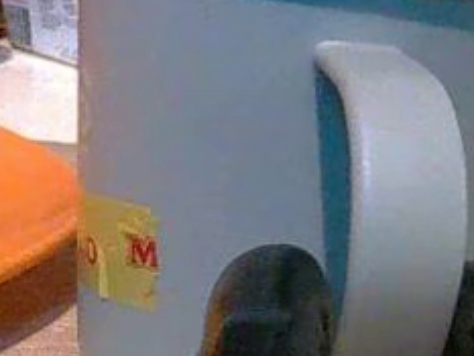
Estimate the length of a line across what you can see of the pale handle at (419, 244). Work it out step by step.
Actual size ≈ 1.2 cm
Endpoints: (348, 246), (464, 243)
Apparent size = √((464 - 348)² + (246 - 243)²) = 116 px
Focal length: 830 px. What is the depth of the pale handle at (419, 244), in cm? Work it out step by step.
Distance from the camera = focal length × actual size / apparent size = 830 × 1.2 / 116 = 8.6 cm
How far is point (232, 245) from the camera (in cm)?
11.9
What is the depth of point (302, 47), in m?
0.105
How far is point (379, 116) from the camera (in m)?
0.093
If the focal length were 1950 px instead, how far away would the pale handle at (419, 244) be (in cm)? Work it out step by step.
Distance from the camera = focal length × actual size / apparent size = 1950 × 1.2 / 116 = 20.2 cm
